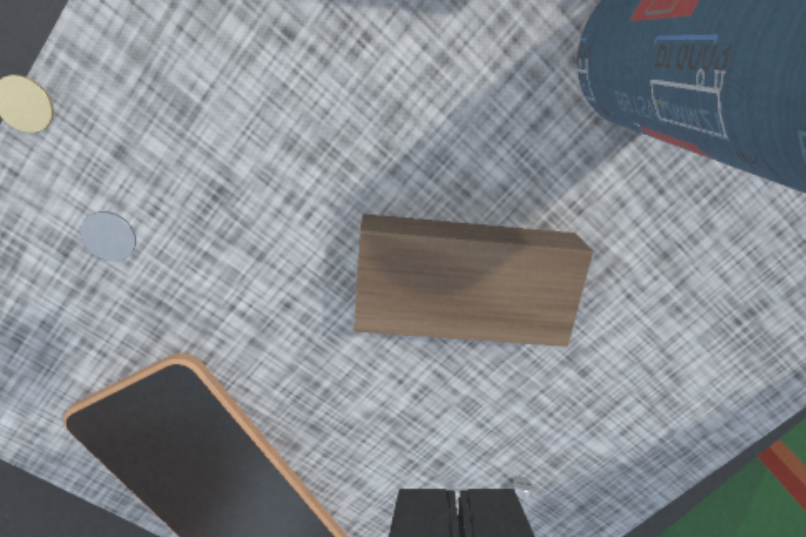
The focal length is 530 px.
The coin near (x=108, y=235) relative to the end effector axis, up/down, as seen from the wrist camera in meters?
0.016 m up
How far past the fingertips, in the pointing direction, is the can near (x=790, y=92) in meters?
0.023 m
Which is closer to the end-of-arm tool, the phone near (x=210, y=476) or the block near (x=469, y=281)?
The block
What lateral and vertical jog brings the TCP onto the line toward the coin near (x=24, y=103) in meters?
0.151 m to the left, 0.068 m up
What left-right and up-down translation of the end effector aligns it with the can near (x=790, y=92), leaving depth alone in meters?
0.058 m to the right, 0.079 m up
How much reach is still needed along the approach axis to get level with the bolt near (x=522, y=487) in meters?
0.140 m
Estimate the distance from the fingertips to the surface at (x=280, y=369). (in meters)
0.170 m
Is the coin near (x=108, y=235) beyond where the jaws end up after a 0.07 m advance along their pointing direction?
Yes
